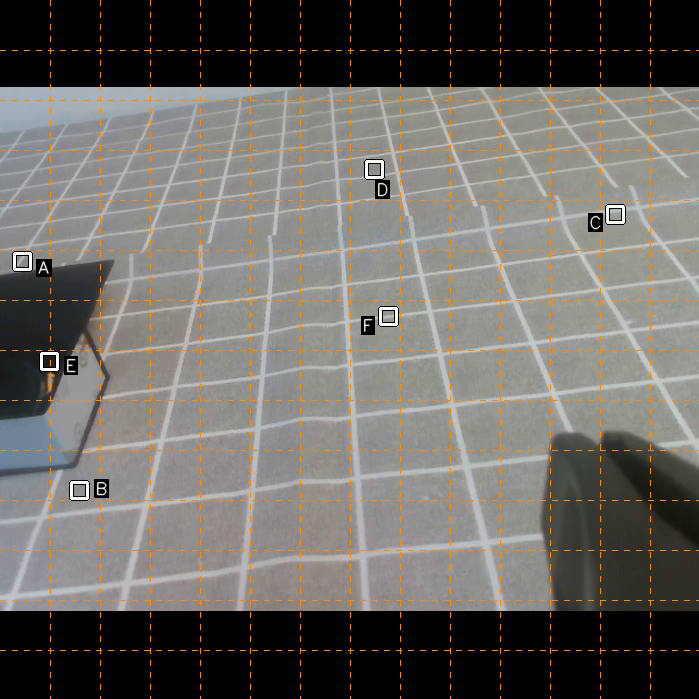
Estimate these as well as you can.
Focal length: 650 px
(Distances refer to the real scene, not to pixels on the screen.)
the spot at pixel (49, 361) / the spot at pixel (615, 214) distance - 14.3 inches
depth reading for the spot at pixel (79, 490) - 12.3 inches
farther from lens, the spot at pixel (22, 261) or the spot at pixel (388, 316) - The spot at pixel (22, 261)
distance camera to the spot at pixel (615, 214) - 17.5 inches
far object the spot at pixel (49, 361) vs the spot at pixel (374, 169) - The spot at pixel (374, 169)
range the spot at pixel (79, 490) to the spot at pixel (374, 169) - 13.8 inches
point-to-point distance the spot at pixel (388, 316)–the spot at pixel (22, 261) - 11.5 inches
